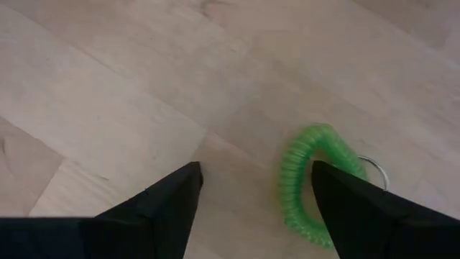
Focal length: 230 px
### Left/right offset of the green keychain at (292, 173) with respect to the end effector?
My estimate is 17 mm right.

